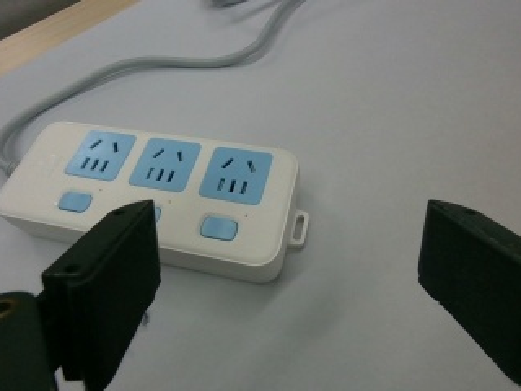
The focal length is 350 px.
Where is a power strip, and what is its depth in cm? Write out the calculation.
Location: (217, 183)
Edges: (17, 165), (308, 224)
Size in pixels = √((308 − 17)² + (224 − 165)²) = 297 px
True size ≈ 17.6 cm
Depth = focal length × true size ÷ size in pixels = 350 × 17.6 ÷ 297 = 20.7 cm
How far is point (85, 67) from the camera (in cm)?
30.5
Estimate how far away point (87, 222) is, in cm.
18.6
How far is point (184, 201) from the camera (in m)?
0.187
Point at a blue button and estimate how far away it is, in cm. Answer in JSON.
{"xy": [220, 227], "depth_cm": 17.8}
